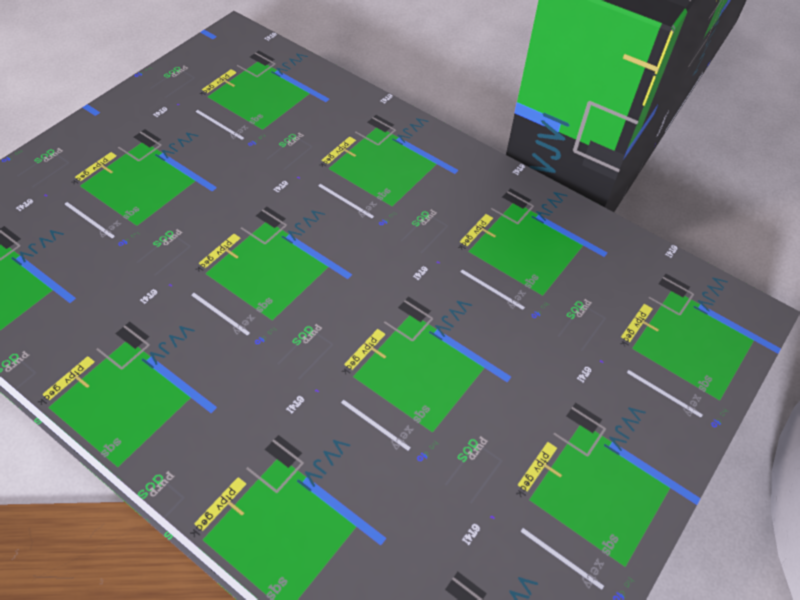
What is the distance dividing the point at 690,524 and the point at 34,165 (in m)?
0.221

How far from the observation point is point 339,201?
0.231 meters

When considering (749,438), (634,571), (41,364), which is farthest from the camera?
(749,438)

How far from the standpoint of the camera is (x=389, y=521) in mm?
174

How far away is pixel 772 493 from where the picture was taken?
21.1cm

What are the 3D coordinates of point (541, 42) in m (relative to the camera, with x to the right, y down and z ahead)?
(0.040, -0.072, 0.213)

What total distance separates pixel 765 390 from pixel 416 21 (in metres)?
0.213

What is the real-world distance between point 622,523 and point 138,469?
0.114 meters

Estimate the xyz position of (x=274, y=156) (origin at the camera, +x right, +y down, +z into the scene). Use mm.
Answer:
(-40, -46, 241)

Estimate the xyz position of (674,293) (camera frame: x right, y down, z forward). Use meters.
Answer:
(0.078, -0.002, 0.216)

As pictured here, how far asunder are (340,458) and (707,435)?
0.302 feet

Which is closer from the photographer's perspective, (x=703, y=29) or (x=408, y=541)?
(x=408, y=541)

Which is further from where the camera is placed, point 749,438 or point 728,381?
point 749,438

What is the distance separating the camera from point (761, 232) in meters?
0.274

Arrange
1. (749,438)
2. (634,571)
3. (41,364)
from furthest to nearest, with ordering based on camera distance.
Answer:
(749,438)
(41,364)
(634,571)

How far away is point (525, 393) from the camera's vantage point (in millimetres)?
195

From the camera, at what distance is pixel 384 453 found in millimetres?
184

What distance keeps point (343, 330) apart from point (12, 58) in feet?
0.692

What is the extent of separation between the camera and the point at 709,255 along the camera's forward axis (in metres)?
0.266

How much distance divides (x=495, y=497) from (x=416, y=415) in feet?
0.092

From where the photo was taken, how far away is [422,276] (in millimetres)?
216

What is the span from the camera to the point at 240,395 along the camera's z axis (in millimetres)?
191
